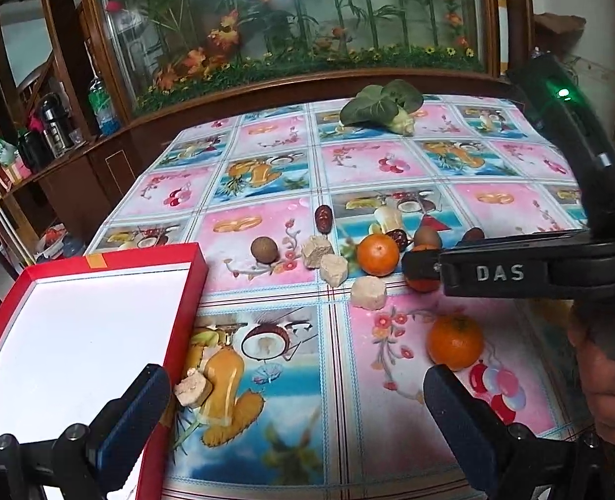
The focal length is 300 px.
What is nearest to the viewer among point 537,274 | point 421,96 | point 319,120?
point 537,274

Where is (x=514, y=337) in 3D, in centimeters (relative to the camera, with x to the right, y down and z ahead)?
(14.7, 5.8, 17.2)

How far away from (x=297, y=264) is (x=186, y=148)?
425mm

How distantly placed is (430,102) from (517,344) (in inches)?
21.21

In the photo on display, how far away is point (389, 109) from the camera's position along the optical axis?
0.442m

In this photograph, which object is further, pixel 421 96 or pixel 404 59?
pixel 404 59

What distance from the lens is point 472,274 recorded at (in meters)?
0.113

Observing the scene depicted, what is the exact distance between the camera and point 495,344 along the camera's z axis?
17.2cm

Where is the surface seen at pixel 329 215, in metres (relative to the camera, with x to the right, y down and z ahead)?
(0.020, -0.033, 0.285)

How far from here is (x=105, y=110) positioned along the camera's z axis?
1.106 meters

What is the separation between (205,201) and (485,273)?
0.339m

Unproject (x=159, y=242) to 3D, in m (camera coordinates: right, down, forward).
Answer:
(-0.168, -0.011, 0.318)

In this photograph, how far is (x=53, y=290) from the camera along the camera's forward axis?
0.257 meters

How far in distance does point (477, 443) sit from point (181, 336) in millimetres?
187

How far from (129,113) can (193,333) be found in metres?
1.462

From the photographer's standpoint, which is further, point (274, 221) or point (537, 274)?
point (274, 221)

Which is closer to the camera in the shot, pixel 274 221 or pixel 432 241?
pixel 432 241

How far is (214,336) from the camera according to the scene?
8.28 inches

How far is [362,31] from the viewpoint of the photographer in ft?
3.628

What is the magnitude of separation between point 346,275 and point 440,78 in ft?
4.406

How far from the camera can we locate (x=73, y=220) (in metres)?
1.335

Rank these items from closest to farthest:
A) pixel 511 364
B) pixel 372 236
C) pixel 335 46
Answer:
pixel 511 364
pixel 372 236
pixel 335 46

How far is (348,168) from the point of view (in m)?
0.383
